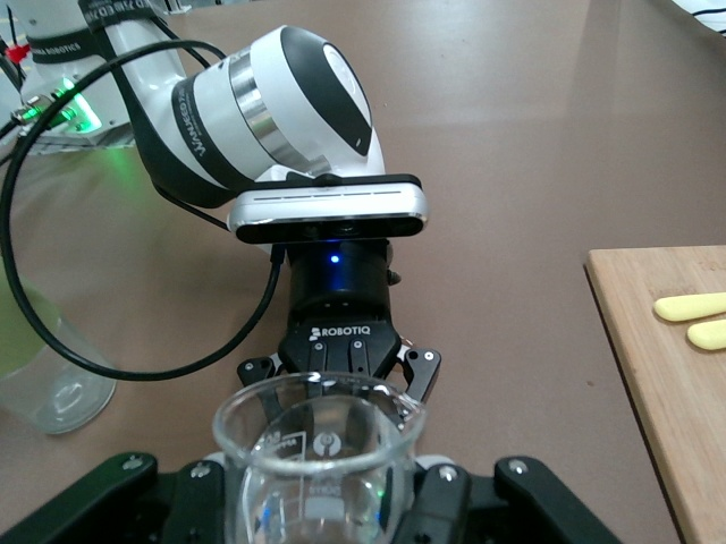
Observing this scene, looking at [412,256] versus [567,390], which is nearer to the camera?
[567,390]

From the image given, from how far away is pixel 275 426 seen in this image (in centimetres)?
14.0

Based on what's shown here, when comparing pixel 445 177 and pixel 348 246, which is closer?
pixel 348 246

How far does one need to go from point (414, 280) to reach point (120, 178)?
18.56 inches

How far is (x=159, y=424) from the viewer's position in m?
0.351

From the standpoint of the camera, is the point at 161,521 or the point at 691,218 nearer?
the point at 161,521

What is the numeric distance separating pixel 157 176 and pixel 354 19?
87.3 centimetres

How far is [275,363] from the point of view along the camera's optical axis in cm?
25.6

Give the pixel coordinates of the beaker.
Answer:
[321,453]

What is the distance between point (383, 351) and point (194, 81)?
0.691ft

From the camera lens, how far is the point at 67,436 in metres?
0.353

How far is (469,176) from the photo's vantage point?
0.530 meters

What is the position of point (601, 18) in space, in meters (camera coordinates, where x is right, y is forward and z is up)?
(0.448, 0.826, 0.486)

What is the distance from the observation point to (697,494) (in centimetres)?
25.8

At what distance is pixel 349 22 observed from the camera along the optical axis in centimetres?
98.5

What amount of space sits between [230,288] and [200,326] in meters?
0.052

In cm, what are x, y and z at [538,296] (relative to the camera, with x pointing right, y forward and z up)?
(15.5, 39.3, -2.0)

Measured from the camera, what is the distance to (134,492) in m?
0.099
